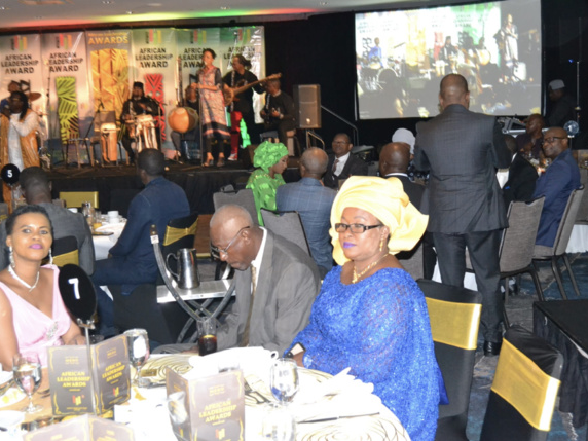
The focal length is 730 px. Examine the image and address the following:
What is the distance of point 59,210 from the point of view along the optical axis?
4.62m

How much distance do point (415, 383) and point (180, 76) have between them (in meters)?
13.4

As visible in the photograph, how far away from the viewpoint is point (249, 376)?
7.83ft

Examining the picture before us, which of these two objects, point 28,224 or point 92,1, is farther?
point 92,1

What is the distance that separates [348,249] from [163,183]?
108 inches

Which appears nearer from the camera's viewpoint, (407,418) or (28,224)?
(407,418)

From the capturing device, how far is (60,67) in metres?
15.0

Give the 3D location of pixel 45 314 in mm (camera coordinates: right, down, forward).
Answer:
(-1040, 392, 3055)

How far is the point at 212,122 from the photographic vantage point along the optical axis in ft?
43.2

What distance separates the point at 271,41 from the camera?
15.0 meters

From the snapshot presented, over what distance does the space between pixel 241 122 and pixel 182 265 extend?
35.9 ft

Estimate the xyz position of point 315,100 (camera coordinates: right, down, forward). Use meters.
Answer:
(0.37, -2.09, 12.60)

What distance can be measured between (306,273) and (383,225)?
518 mm

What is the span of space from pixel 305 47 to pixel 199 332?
42.2ft

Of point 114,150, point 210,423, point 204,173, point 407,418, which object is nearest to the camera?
point 210,423

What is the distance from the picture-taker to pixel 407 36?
1391cm

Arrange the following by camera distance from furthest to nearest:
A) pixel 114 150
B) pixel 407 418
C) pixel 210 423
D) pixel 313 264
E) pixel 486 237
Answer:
pixel 114 150 → pixel 486 237 → pixel 313 264 → pixel 407 418 → pixel 210 423

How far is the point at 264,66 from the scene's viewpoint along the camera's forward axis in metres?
15.1

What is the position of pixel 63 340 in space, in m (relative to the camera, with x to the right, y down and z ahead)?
(-1.00, 0.52, 3.17)

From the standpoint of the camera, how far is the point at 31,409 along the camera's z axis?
220 cm

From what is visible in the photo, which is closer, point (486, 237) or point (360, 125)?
point (486, 237)

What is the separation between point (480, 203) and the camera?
462cm

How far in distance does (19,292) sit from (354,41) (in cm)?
1239
